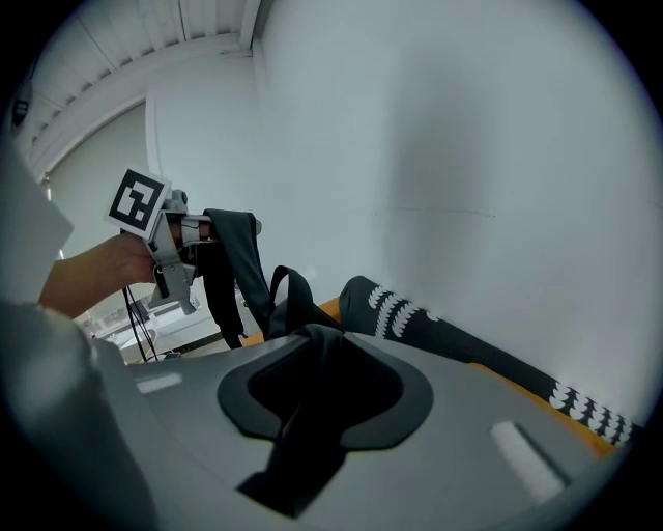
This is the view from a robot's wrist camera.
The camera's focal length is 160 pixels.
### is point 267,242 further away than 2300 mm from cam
No

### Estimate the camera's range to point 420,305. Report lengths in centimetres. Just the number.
45.5

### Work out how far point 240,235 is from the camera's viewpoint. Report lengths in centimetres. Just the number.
17.7

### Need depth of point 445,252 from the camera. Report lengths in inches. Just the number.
12.9

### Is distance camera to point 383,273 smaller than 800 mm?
Yes

